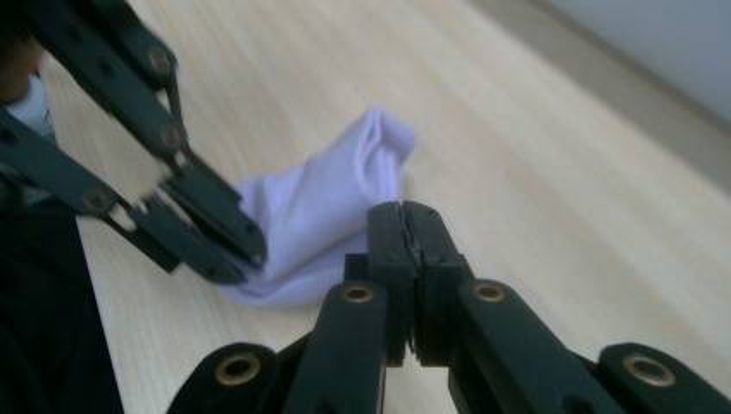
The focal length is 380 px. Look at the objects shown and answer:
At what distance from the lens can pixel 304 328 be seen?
14.0 cm

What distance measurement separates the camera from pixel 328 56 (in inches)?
8.24

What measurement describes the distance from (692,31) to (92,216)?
0.758 feet

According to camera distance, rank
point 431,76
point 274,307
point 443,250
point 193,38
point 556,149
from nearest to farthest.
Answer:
point 443,250, point 274,307, point 556,149, point 431,76, point 193,38

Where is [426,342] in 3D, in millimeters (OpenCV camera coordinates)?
(12, 27, 75)

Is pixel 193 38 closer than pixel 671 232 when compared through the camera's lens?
No

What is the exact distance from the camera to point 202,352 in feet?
0.46

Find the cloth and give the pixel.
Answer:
(319, 214)

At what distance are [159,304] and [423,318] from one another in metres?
0.12

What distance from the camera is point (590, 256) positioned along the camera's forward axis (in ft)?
0.48

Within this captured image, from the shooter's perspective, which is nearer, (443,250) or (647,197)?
(443,250)

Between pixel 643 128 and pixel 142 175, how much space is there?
0.782 feet

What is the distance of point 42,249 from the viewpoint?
28.6 cm

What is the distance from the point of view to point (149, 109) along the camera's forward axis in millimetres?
105

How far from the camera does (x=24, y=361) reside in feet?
0.73

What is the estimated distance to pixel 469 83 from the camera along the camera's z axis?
0.19 m

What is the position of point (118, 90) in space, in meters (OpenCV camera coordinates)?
(-0.067, -0.031, 0.100)

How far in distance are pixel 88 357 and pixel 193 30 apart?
211 millimetres
